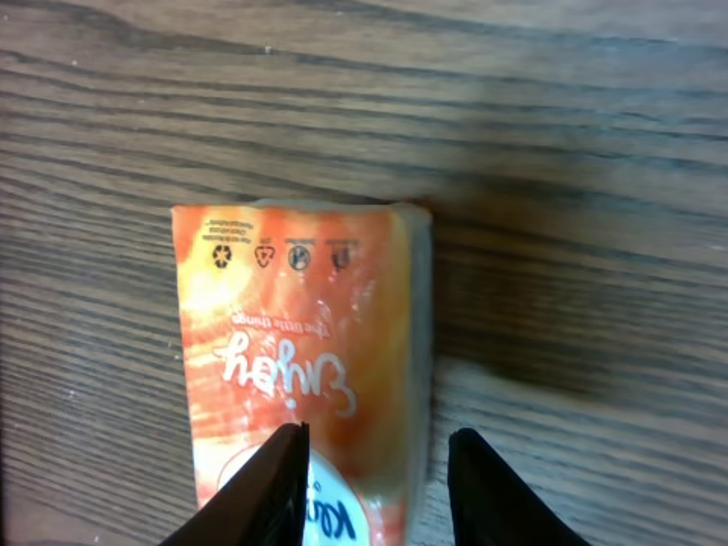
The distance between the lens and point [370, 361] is 0.093 m.
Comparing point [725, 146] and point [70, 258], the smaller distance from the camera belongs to point [725, 146].
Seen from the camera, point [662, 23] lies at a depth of 0.092 m.
